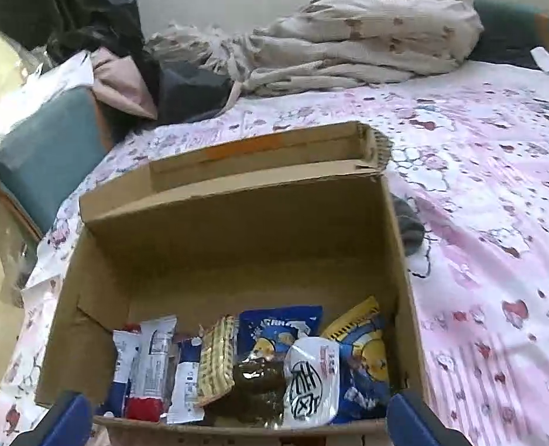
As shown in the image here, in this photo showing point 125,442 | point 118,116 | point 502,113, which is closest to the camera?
point 125,442

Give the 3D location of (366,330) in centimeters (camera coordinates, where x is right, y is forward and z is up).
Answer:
(7.2, 26.3, -8.1)

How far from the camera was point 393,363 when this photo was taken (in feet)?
0.829

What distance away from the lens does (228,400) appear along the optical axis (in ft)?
0.830

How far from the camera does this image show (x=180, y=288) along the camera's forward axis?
37.3 cm

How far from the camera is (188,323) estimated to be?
34.2cm

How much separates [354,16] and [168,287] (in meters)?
0.877

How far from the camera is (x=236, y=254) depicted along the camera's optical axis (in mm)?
362

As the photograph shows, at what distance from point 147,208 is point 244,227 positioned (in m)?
0.090

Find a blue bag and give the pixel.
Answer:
(280, 326)

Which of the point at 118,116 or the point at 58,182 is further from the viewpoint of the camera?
the point at 118,116

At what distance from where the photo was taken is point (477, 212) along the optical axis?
0.400 m

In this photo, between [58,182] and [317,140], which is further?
[58,182]

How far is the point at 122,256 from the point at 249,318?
15.6 cm

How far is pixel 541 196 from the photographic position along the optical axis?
405 mm

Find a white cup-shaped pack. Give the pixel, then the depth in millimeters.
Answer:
[312, 381], 228 millimeters

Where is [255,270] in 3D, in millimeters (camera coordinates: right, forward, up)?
(-19, 368, -48)

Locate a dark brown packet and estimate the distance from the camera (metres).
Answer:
(257, 387), 0.248 metres

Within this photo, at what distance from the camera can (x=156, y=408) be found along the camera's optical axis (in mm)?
263

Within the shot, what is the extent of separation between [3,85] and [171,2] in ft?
7.351
